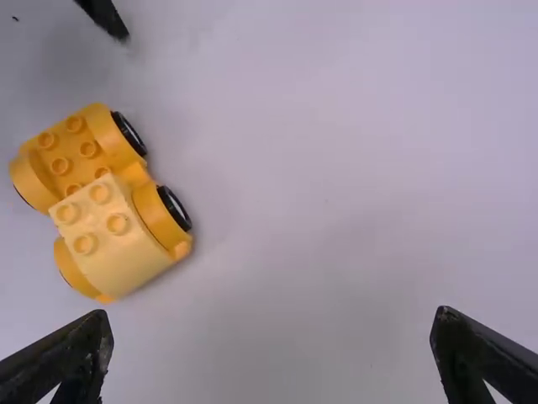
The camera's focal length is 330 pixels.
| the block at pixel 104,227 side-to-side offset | left by 7.2 cm |
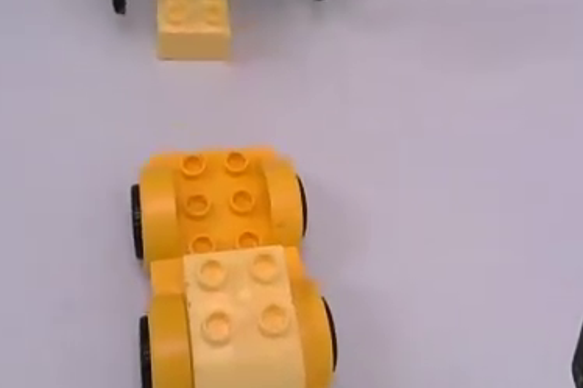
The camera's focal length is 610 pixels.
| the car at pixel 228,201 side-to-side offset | left by 1.8 cm |
